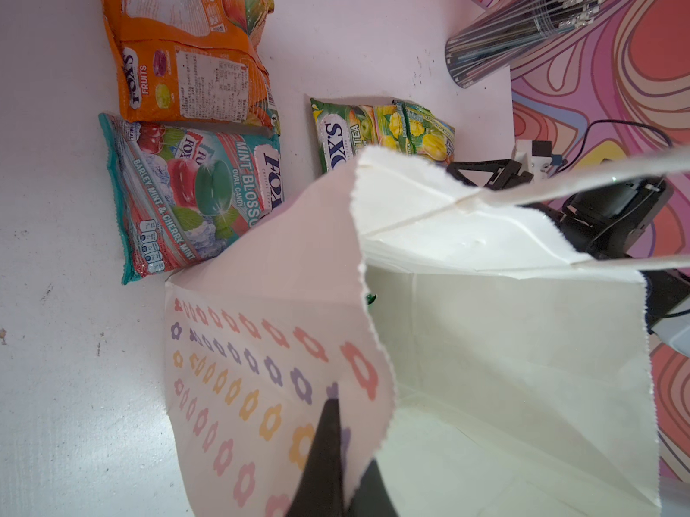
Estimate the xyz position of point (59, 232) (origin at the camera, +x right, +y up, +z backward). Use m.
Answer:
(-0.222, 0.019, -0.217)

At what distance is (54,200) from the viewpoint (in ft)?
0.71

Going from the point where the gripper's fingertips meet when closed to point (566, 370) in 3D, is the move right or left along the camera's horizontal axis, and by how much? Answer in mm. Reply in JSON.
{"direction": "right", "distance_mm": 155}

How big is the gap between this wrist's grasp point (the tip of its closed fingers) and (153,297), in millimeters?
230

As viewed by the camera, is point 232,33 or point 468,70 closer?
point 232,33

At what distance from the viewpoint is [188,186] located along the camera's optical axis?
9.46 inches

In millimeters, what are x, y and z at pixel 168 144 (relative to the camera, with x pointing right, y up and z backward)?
(-151, 92, -241)

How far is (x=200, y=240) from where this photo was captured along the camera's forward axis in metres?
0.23

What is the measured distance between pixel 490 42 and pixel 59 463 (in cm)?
68.3

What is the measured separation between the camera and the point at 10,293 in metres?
0.20

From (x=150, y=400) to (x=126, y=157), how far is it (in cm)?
19.4

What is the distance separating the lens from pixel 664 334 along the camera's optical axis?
0.987 ft

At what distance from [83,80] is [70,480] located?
0.970 feet

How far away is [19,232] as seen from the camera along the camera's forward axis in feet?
0.67

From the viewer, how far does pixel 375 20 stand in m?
0.41

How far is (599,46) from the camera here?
22.36 inches

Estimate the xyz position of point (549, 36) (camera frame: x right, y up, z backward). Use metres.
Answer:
(0.288, 0.293, -0.414)

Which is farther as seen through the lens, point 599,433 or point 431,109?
point 431,109

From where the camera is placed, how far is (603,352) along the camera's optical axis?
188mm

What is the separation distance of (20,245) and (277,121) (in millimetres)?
233

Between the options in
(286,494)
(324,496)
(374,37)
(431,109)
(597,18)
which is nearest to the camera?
(324,496)

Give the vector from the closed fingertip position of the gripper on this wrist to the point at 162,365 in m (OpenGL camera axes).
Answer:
(-0.160, -0.040, -0.160)

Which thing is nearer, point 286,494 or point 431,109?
point 286,494

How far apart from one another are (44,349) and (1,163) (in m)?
0.13

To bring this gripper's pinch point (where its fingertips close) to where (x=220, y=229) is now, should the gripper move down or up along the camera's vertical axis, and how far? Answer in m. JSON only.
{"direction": "up", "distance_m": 0.072}

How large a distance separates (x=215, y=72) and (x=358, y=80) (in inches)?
8.29

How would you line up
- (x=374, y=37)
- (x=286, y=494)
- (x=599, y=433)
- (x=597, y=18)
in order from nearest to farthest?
(x=286, y=494)
(x=599, y=433)
(x=374, y=37)
(x=597, y=18)
